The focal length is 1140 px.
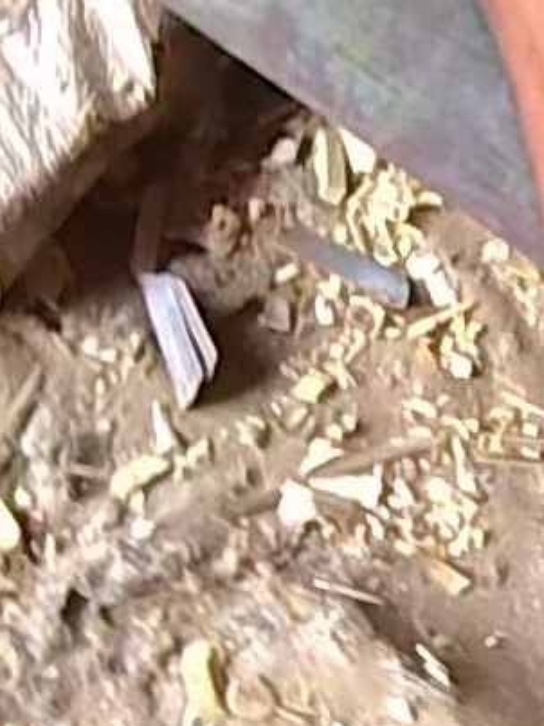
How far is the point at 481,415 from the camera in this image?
0.508m

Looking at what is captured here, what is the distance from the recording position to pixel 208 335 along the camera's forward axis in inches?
18.88

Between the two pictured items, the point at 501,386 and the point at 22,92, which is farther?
the point at 501,386

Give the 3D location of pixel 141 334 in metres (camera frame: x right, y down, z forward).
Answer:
(-0.057, -0.012, 0.490)

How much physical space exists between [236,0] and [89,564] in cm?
22.7

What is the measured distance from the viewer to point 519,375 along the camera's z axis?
0.515 meters

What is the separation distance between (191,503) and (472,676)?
0.134m

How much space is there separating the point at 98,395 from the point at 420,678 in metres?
0.176

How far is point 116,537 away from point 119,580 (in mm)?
18

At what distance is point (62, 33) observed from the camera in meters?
0.463

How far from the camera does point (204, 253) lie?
1.657 feet

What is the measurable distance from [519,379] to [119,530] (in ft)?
0.616

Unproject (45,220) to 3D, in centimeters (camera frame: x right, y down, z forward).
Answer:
(-9.1, -5.6, 45.1)

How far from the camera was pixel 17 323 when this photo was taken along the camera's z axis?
1.592 feet

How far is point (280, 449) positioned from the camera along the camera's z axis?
49.1cm

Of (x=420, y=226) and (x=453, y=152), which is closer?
(x=453, y=152)

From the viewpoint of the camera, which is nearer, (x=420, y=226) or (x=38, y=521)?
(x=38, y=521)

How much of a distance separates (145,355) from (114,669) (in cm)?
13.3

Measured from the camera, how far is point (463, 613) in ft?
1.588

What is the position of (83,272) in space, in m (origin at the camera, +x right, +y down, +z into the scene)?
(-0.083, -0.039, 0.498)

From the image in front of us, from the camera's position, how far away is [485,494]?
498 mm
